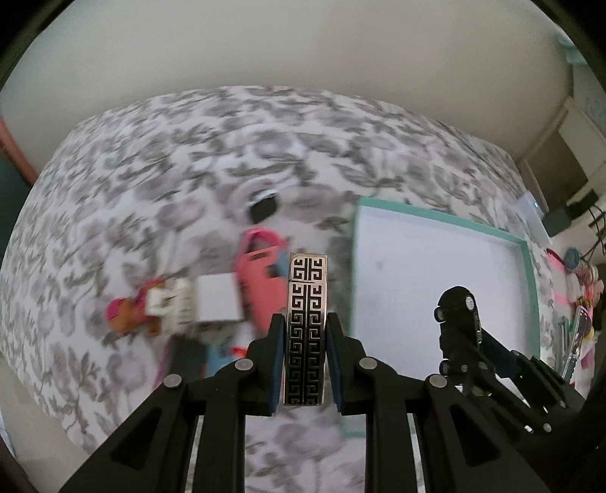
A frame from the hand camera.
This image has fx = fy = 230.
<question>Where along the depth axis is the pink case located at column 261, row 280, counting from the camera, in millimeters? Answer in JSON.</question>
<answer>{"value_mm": 187}</answer>
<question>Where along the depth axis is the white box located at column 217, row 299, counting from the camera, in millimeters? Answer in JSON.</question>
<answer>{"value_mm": 189}</answer>
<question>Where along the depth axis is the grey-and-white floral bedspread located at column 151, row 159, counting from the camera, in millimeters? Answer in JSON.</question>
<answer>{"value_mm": 282}</answer>
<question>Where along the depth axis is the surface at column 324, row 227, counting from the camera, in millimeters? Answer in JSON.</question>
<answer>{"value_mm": 248}</answer>
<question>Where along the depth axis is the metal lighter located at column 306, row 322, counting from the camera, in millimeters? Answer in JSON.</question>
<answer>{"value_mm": 106}</answer>
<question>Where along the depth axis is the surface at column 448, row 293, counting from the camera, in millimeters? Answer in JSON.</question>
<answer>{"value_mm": 136}</answer>
